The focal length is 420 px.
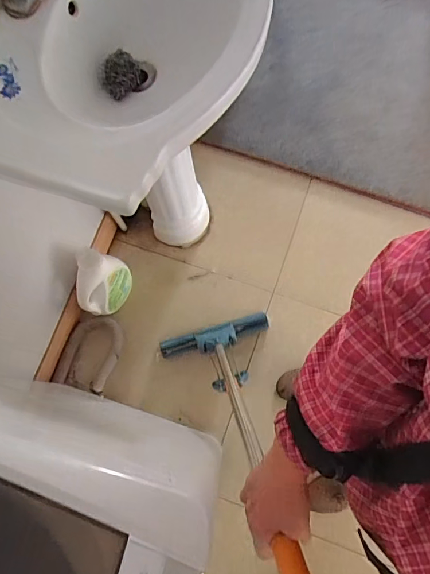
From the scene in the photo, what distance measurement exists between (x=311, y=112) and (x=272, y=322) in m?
0.799

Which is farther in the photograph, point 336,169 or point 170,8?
point 336,169

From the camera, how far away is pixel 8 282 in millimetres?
1154

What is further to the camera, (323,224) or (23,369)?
(323,224)

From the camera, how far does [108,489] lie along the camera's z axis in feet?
1.322

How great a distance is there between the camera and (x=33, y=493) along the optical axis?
1.274 feet

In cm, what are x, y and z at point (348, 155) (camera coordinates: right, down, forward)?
(46.1, -45.1, 143.4)

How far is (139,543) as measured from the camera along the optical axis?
0.390 m

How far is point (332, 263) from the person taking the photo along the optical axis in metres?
1.406

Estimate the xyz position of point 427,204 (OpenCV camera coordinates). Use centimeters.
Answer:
(71.2, -27.7, 139.3)

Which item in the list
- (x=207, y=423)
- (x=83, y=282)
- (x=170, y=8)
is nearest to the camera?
(x=170, y=8)

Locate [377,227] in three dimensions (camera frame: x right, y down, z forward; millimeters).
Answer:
(556, -205, 1425)

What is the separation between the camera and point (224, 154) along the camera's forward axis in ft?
4.789

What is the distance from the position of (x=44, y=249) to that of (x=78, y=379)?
1.285 ft

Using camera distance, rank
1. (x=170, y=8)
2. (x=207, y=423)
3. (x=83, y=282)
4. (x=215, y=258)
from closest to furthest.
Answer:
(x=170, y=8), (x=83, y=282), (x=207, y=423), (x=215, y=258)

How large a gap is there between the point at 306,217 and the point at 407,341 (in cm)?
116.9

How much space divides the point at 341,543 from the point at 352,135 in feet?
4.257

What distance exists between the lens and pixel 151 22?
91.5 cm

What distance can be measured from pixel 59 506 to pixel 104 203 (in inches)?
14.47

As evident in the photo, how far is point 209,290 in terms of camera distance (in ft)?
4.399

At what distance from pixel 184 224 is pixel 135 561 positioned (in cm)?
100.5

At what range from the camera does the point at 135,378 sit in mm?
1260

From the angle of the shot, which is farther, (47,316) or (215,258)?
(215,258)
